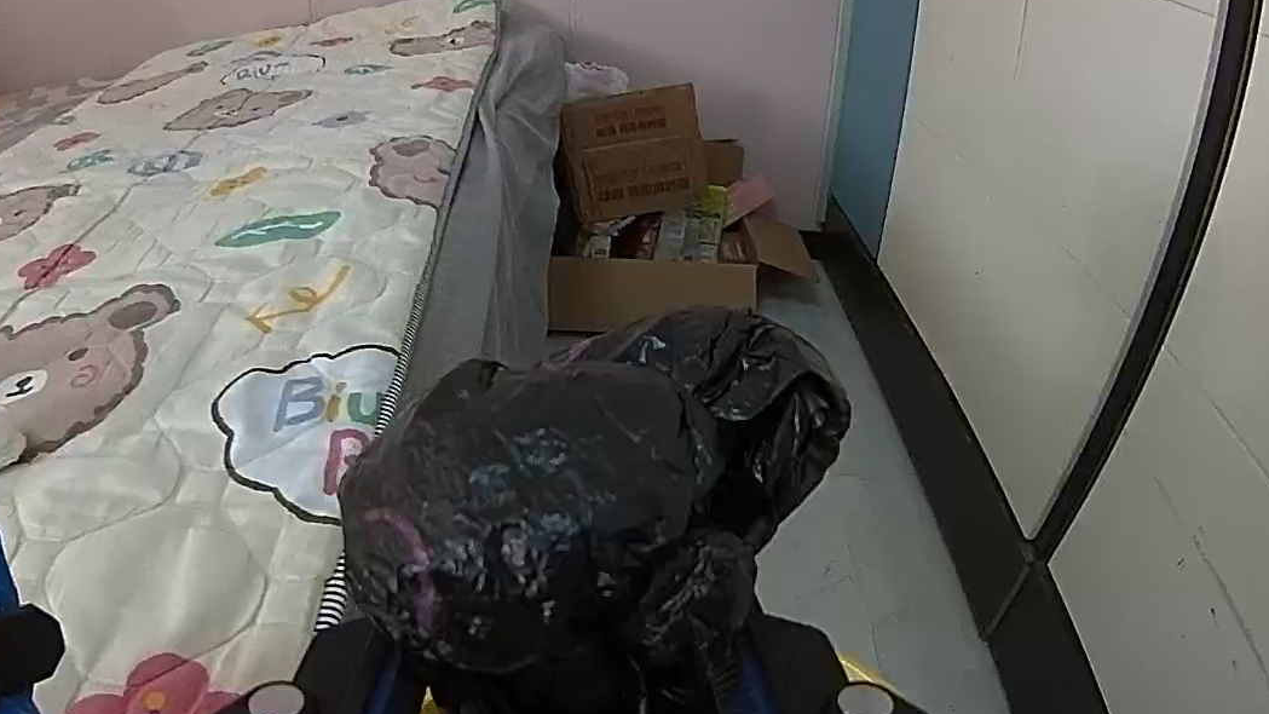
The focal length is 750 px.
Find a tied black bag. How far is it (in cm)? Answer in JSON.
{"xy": [558, 534], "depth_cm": 8.0}
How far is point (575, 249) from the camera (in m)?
1.480
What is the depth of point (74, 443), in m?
0.351
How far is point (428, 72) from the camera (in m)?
1.035
